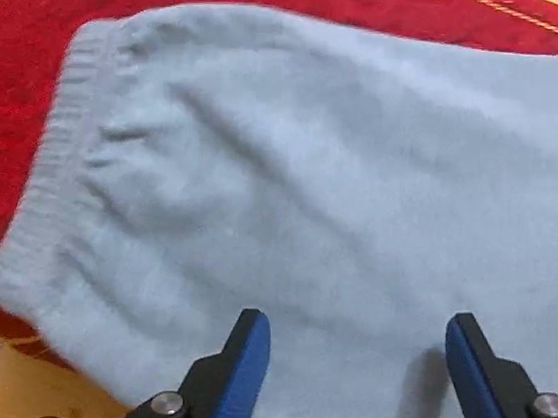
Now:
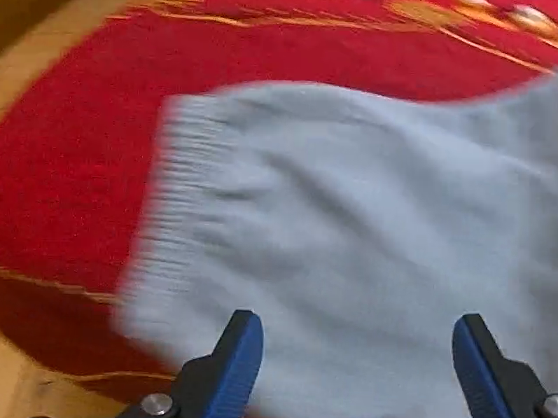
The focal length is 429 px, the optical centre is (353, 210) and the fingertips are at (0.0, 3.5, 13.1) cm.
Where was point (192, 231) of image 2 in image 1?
[74, 178]
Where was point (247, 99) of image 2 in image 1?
[159, 22]
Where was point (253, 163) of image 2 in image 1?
[153, 96]
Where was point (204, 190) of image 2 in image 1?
[93, 128]
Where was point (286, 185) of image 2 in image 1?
[191, 124]
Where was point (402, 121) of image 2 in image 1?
[337, 48]
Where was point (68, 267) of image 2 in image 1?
out of view
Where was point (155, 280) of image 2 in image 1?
[28, 237]
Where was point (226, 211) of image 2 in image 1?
[112, 154]
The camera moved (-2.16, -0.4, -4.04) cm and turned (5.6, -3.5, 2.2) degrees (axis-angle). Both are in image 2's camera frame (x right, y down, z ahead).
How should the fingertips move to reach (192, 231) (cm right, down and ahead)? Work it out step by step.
Match in image 1: (74, 178)
Lens distortion: too large to triangulate
Estimated depth ~ 17.7 cm
Right of the camera ~ -7.0 cm
Down from the camera ~ 0.9 cm
Offset = (right, down, depth) - fingertips = (-7.0, 0.9, 17.7) - (0.0, 3.5, 13.1) = (-7.0, -2.6, 4.6) cm
Would closing now pinch that exact spot? no
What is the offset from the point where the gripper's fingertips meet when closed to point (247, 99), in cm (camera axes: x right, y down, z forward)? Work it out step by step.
Match in image 1: (159, 22)
Lens distortion: too large to triangulate
Estimated depth ~ 20.4 cm
Right of the camera ~ -5.3 cm
Down from the camera ~ -5.5 cm
Offset = (right, down, depth) - fingertips = (-5.3, -5.5, 20.4) - (0.0, 3.5, 13.1) = (-5.3, -9.0, 7.3) cm
Would closing now pinch that exact spot? no
